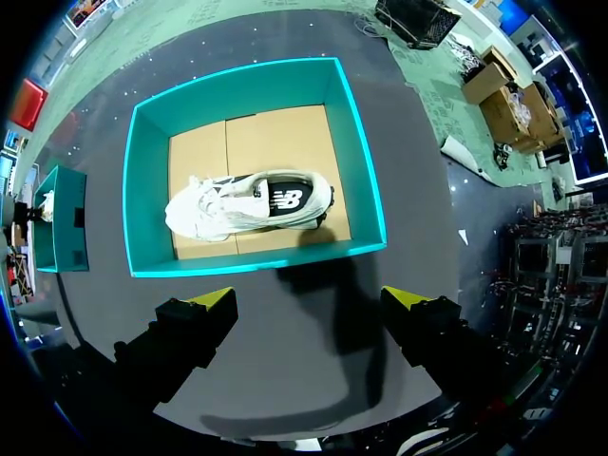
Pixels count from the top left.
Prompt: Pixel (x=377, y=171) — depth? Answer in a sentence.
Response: The range from the camera to pixel (x=377, y=171) is 39 cm.

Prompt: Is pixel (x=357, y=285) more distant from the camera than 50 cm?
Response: nope

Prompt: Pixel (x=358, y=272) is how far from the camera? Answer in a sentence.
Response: The camera sees pixel (x=358, y=272) at a depth of 37 cm.

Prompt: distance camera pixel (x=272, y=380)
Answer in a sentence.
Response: The photo places pixel (x=272, y=380) at a depth of 34 cm.

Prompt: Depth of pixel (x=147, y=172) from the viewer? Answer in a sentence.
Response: The distance between the lens and pixel (x=147, y=172) is 28 cm.

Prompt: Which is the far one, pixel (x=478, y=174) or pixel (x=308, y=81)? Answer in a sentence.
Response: Given pixel (x=478, y=174) and pixel (x=308, y=81), the farther one from the lens is pixel (x=478, y=174).

